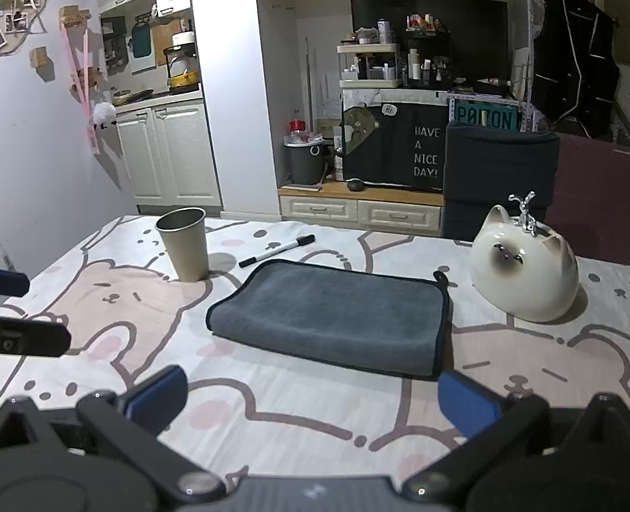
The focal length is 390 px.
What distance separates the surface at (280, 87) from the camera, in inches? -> 89 inches
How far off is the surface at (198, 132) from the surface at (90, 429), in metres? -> 2.60 metres
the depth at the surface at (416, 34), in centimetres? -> 181 centimetres
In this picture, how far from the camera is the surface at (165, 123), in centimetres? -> 245 centimetres
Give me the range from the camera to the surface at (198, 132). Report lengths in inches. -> 95 inches
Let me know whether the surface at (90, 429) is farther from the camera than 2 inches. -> yes
